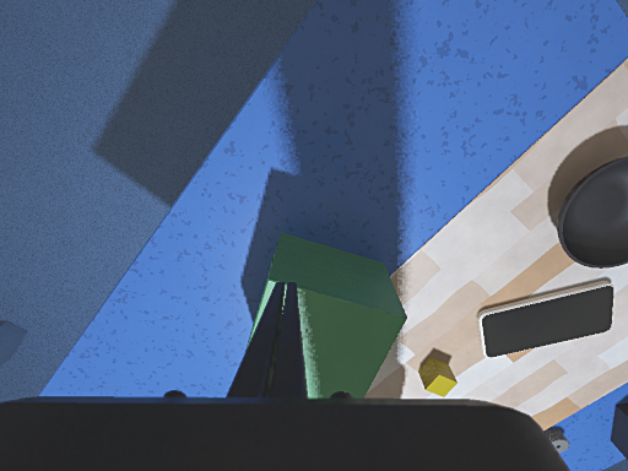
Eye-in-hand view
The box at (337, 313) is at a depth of 24 centimeters.
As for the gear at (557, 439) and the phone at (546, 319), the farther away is the gear.
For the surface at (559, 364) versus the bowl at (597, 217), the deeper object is the surface at (559, 364).
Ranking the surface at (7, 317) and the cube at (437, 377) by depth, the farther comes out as the surface at (7, 317).
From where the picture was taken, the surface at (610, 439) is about 43 centimeters away.
